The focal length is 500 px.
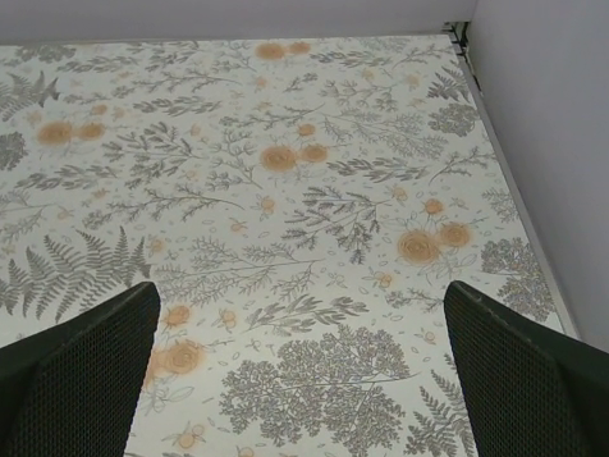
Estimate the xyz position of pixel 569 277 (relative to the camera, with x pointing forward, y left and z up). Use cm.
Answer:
(47.7, -25.4, -4.7)

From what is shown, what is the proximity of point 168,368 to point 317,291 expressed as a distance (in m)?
0.144

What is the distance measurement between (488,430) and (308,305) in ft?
1.102

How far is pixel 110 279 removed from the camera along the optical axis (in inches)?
18.18

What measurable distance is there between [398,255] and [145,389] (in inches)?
9.98

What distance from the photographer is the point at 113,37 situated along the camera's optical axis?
715 mm

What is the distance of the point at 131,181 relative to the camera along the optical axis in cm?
53.5

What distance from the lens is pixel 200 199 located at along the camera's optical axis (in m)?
0.520

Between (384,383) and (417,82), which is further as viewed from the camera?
(417,82)

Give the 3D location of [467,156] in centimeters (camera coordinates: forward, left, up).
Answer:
(56.1, -18.2, 8.0)

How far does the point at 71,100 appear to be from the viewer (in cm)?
61.4

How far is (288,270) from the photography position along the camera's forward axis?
0.470 meters

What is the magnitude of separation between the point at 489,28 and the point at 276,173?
0.363 metres

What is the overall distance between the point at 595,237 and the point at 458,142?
190mm

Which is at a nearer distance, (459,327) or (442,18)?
(459,327)

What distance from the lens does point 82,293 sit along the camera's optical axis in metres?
0.452

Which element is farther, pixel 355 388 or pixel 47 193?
pixel 47 193

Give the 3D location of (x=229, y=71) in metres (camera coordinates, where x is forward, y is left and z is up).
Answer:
(0.651, 0.097, 0.204)

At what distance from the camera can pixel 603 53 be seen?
1.406 feet

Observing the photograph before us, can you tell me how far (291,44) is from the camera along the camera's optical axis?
688 mm

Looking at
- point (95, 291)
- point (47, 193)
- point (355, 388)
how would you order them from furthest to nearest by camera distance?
point (47, 193), point (95, 291), point (355, 388)

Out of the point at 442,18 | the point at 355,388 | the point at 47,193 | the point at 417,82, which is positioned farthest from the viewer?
the point at 442,18

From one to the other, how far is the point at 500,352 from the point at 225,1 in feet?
2.234
